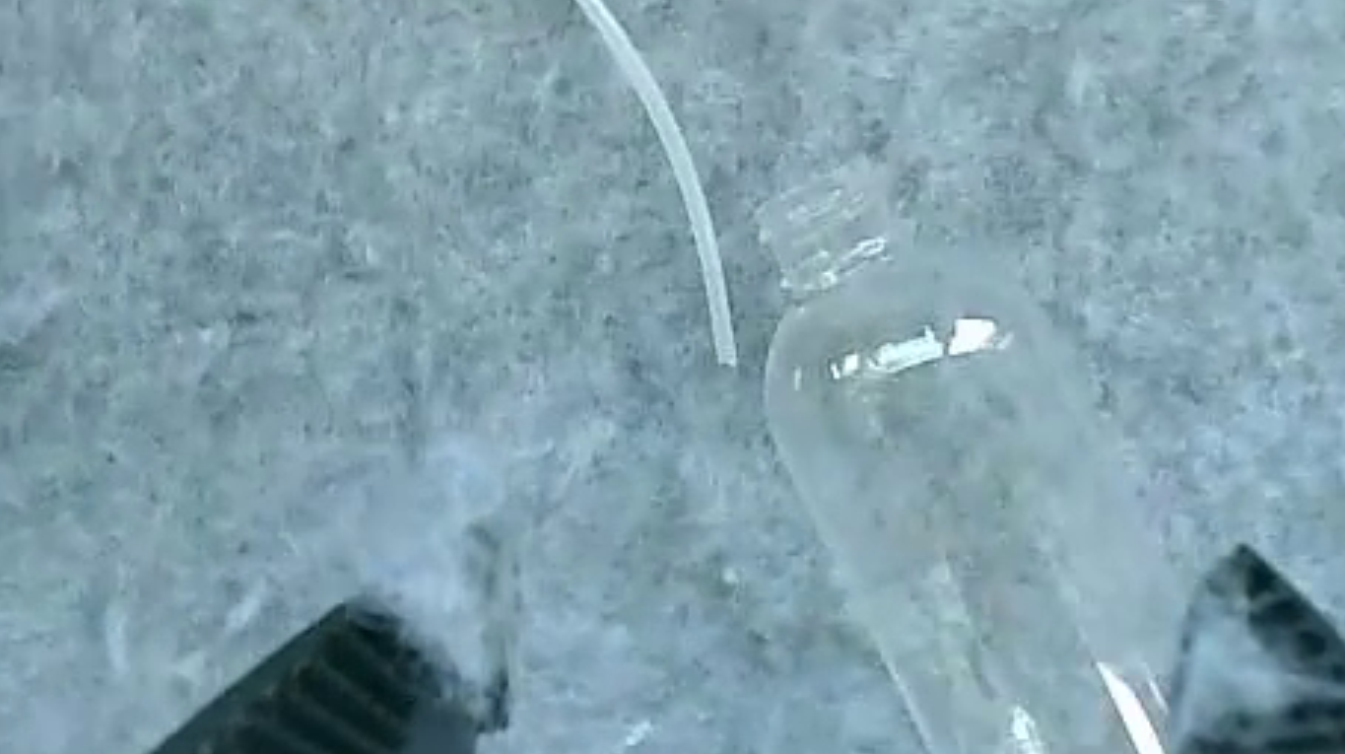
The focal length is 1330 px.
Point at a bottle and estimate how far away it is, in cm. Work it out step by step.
Position in the image: (941, 439)
Opposite edges: (846, 603), (1114, 473)
Span in the image = √((1114 − 846)² + (603 − 473)²) = 298 px
True span ≈ 4.9 cm
Distance from the camera = focal length × true span ÷ span in the image = 1330 × 4.9 ÷ 298 = 21.9 cm
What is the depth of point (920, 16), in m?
0.208
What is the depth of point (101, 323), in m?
0.195
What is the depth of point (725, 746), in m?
0.211
